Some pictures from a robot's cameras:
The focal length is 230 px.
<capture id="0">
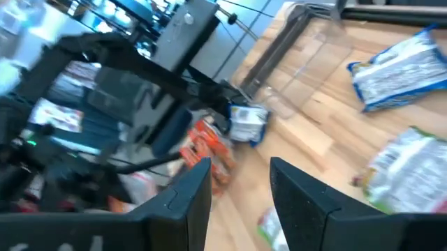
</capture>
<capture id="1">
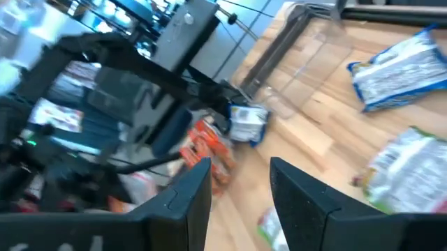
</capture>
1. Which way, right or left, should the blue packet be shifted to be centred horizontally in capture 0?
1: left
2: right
1
